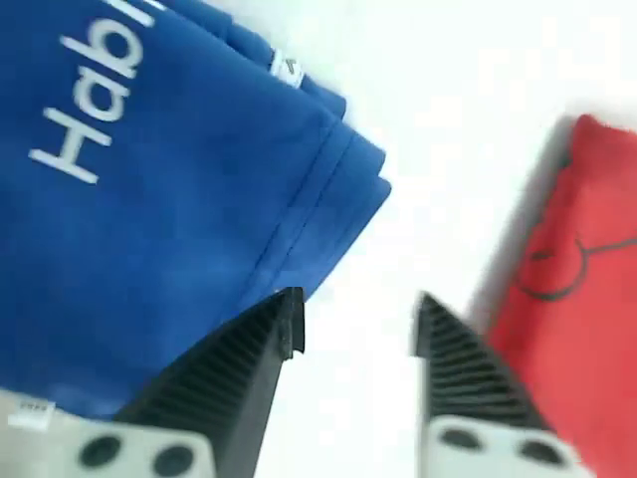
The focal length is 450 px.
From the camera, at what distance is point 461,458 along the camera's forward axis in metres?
0.07

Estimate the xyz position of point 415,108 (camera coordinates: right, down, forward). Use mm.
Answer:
(29, -43, 146)

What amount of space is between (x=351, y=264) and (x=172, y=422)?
0.09 metres

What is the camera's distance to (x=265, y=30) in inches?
5.46

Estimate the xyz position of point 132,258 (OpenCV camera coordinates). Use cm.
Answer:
(-6.3, 0.6, 14.7)

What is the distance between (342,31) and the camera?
0.14m

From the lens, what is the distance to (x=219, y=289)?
0.497 ft

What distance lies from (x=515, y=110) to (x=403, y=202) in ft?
0.15

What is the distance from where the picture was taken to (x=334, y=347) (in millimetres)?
176

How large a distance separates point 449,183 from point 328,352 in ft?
0.26

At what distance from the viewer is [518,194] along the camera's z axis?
0.15 metres

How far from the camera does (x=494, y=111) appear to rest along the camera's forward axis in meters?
0.15

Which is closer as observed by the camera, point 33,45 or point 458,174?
point 33,45

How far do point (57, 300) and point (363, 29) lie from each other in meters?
0.13

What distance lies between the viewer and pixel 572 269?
14.5 cm

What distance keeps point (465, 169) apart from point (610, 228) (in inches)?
1.90

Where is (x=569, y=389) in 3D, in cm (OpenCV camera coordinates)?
(8.4, 5.2, 15.6)

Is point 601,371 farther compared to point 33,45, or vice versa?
point 601,371

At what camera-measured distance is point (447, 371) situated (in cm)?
9.5

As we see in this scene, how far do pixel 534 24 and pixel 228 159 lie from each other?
0.338 feet
